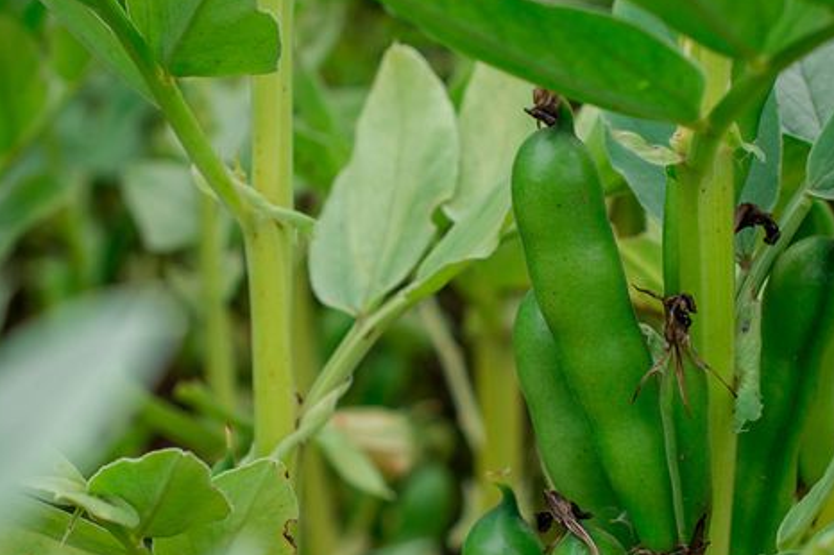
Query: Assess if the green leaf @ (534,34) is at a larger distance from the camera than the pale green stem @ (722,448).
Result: nope
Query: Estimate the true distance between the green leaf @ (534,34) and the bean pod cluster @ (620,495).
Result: 4.8 inches
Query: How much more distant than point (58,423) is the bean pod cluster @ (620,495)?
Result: 7.7 inches
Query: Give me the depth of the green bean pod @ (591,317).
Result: 20.2 inches
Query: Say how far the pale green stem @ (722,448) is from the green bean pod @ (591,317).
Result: 1.7 inches
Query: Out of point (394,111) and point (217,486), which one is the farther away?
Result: point (394,111)
